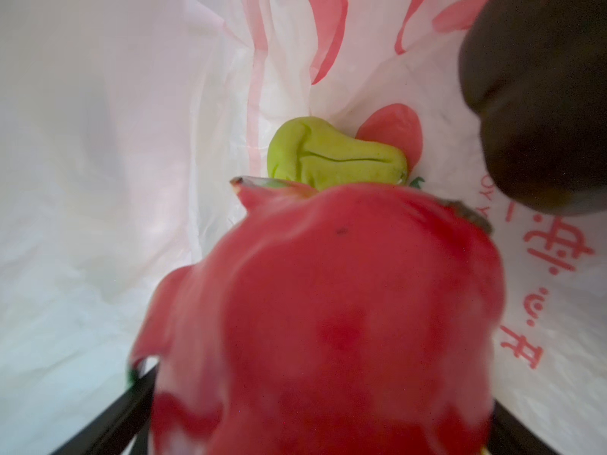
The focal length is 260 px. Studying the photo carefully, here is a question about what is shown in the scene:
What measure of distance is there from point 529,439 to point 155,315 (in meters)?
0.10

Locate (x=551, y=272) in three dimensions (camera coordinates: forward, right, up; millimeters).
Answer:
(97, 93, -16)

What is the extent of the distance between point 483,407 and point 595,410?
72 millimetres

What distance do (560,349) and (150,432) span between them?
0.476 ft

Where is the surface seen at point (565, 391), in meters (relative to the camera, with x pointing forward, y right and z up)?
(0.102, 0.104, -0.061)

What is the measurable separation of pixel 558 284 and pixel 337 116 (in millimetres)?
138

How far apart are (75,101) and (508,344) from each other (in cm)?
50.6

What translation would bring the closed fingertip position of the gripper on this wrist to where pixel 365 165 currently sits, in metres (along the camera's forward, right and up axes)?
(0.049, 0.035, 0.082)

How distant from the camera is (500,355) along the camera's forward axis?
122 mm

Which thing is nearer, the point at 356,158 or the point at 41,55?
the point at 356,158

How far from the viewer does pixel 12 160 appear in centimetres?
33.7

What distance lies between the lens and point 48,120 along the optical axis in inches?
13.40

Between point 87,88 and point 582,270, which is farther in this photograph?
point 87,88

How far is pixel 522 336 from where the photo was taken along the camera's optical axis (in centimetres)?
11.1

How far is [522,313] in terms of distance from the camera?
0.11 meters

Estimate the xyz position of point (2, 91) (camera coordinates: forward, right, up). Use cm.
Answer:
(31.7, -38.1, 16.0)

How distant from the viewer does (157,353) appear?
73 millimetres

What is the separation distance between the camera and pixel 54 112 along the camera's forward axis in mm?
340

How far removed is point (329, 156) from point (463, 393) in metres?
0.12

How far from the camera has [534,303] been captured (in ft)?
0.34

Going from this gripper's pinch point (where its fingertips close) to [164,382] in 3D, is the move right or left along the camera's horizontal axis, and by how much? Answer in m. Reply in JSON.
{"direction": "left", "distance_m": 0.037}

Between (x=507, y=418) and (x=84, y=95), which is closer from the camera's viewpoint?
(x=507, y=418)

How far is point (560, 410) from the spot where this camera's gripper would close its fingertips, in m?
0.11

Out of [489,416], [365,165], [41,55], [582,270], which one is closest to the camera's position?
[489,416]

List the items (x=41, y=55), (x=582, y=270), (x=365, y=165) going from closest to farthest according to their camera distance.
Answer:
1. (x=582, y=270)
2. (x=365, y=165)
3. (x=41, y=55)

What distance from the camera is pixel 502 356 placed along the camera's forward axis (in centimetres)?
12.1

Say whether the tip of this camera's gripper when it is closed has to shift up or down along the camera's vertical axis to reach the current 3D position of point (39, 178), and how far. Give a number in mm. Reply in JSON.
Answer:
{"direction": "up", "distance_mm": 113}
